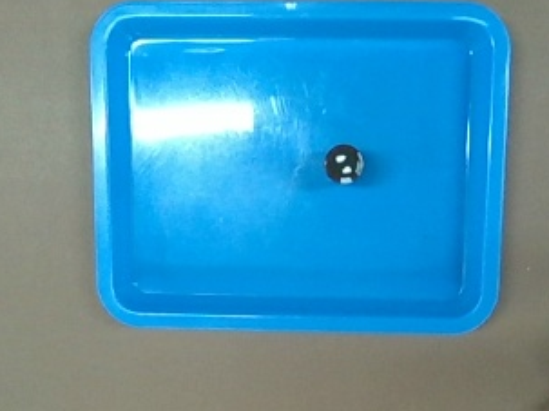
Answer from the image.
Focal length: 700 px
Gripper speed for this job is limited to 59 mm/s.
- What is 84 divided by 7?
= It's 12
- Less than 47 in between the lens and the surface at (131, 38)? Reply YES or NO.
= YES
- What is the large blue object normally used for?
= It is normally used for holding or carrying things.
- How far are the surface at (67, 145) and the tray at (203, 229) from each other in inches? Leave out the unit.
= 5.3
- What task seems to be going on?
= The camera seems to be viewing a small dark object from above, perhaps to pick it up.
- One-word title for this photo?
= Tray
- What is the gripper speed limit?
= The gripper speed limit is 59 mm/s.
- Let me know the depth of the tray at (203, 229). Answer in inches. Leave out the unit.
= 24.0
